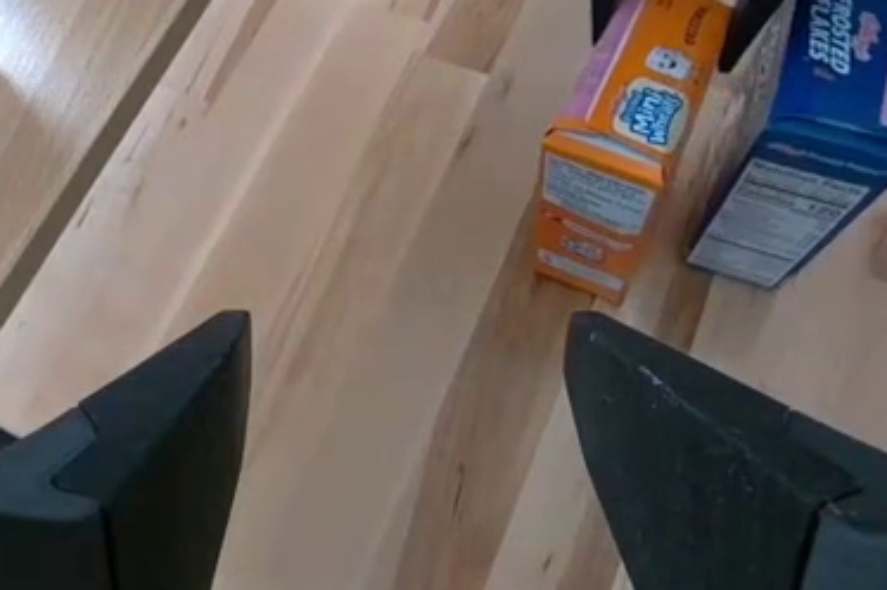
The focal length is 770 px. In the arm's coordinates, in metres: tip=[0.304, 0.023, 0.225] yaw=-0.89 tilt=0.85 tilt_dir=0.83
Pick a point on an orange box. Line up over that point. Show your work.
Orange box: at (615, 138)
Where the gripper would land: (470, 528)
Offset right in the image ≈ 0.056 m
Offset up in the image ≈ 0.099 m
Image right, in the arm's axes = (cos(yaw), sin(yaw)) = (cos(-0.89), sin(-0.89)) = (0.629, -0.777)
Image up, in the arm's axes = (-sin(yaw), cos(yaw)) = (0.777, 0.629)
Move = offset right · image right + offset up · image up = 0.056 · (0.629, -0.777) + 0.099 · (0.777, 0.629) = (0.112, 0.019) m
Goal = tip + move = (0.304, 0.023) + (0.112, 0.019) = (0.416, 0.042) m
Distance to move = √(0.112² + 0.019²) = 0.114 m
Lined up before moving (within 0.02 m)? 0.114 ≥ 0.02, so no
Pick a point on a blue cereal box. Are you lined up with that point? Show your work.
Blue cereal box: at (836, 79)
Where the gripper would land: (470, 528)
Offset right in the image ≈ 0.124 m
Offset up in the image ≈ 0.113 m
Image right, in the arm's axes = (cos(yaw), sin(yaw)) = (cos(-0.89), sin(-0.89)) = (0.629, -0.777)
Image up, in the arm's axes = (-sin(yaw), cos(yaw)) = (0.777, 0.629)
Move = offset right · image right + offset up · image up = 0.124 · (0.629, -0.777) + 0.113 · (0.777, 0.629) = (0.166, -0.025) m
Goal = tip + move = (0.304, 0.023) + (0.166, -0.025) = (0.470, -0.002) m
Distance to move = √(0.166² + (-0.025)²) = 0.168 m
Lined up (within 0.02 m)? 0.168 ≥ 0.02, so no
